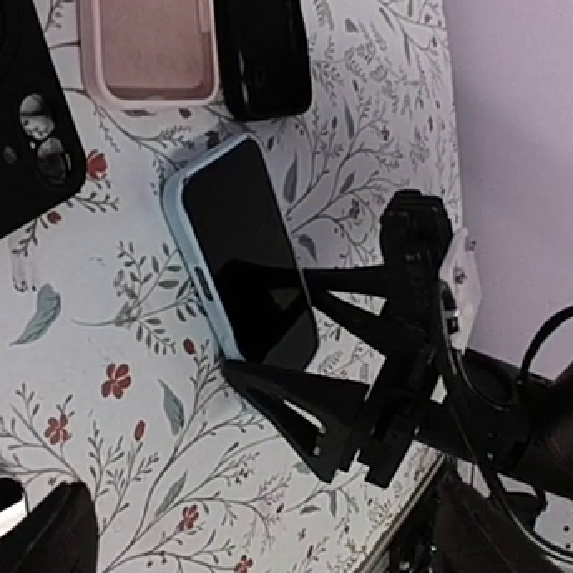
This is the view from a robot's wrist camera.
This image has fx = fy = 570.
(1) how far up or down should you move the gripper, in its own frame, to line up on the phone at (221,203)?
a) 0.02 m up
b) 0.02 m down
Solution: b) 0.02 m down
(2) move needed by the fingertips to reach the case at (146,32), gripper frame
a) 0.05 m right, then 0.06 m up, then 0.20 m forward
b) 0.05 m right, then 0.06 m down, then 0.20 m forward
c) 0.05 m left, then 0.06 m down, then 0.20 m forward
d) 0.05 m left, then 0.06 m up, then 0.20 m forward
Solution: d) 0.05 m left, then 0.06 m up, then 0.20 m forward
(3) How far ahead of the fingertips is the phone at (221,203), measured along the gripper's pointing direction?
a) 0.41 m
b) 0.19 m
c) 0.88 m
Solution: b) 0.19 m
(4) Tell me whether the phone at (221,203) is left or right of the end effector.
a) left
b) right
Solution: a) left
